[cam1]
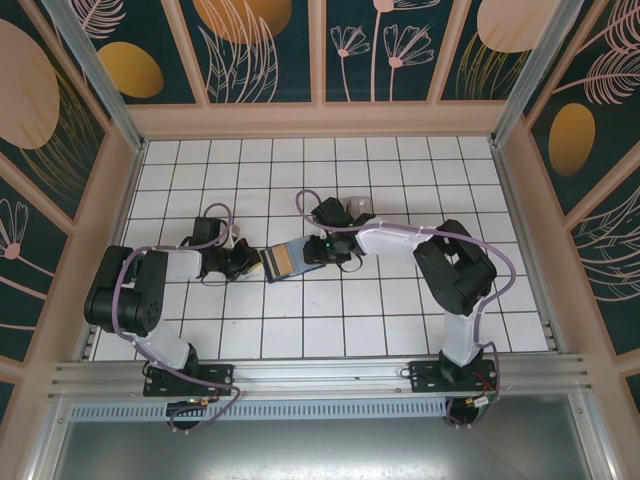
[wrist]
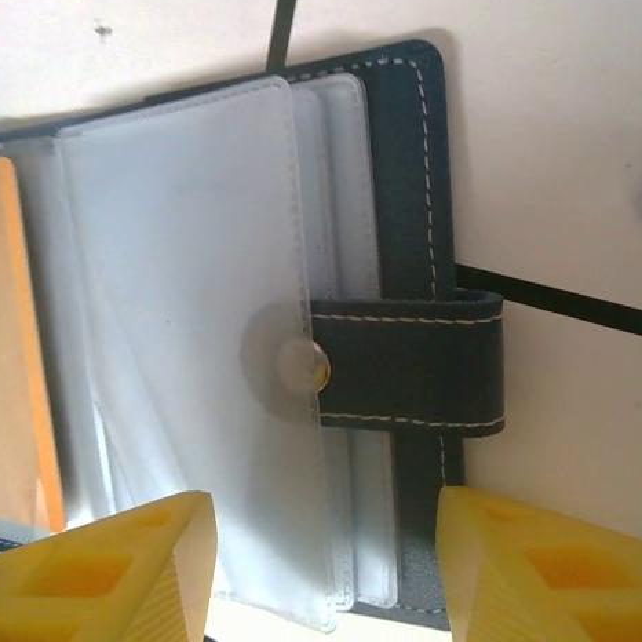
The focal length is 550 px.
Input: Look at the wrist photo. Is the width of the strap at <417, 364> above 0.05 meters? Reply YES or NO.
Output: NO
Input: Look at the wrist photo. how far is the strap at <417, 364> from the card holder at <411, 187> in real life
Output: The Euclidean distance from the card holder at <411, 187> to the strap at <417, 364> measures 0.029 meters.
